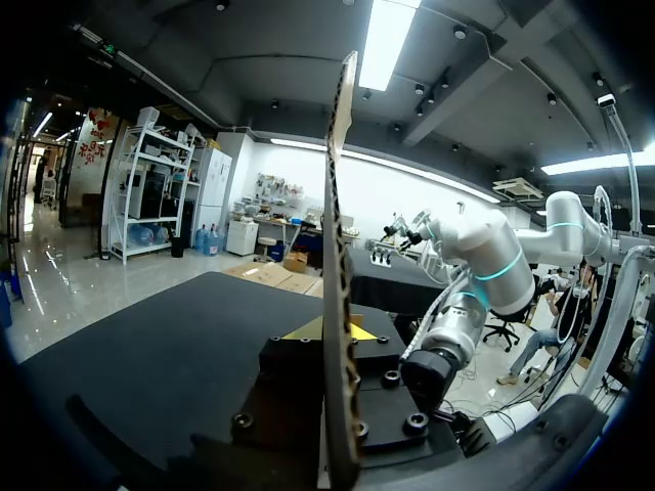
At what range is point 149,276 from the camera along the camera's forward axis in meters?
1.88

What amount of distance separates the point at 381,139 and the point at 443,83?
7.791ft

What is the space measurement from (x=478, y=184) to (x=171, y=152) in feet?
21.38

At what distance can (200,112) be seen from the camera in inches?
126.60

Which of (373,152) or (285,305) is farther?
(373,152)

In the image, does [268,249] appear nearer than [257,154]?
Yes

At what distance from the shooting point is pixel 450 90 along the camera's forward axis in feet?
6.42

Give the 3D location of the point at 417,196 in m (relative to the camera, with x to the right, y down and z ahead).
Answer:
(2.186, -1.078, 5.029)

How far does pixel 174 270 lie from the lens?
2299mm

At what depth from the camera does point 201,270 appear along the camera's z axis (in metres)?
2.60

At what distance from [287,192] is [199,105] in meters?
2.89

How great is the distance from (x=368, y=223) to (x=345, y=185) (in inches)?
41.52

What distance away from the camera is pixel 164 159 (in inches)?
87.70

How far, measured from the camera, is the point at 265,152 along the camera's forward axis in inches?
194.36

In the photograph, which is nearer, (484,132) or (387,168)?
(484,132)

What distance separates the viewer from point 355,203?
5021mm

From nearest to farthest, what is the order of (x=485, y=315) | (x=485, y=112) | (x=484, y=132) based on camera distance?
1. (x=485, y=315)
2. (x=485, y=112)
3. (x=484, y=132)

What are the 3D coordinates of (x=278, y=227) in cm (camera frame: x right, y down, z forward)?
(-108.2, -26.6, 454.1)

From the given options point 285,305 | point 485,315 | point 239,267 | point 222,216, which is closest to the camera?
point 485,315

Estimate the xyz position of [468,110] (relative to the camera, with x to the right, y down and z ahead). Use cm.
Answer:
(238.2, -221.9, 265.4)

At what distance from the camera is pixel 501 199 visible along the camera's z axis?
467.6cm

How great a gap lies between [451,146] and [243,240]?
5.04 m

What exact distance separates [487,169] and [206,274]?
617.0 centimetres
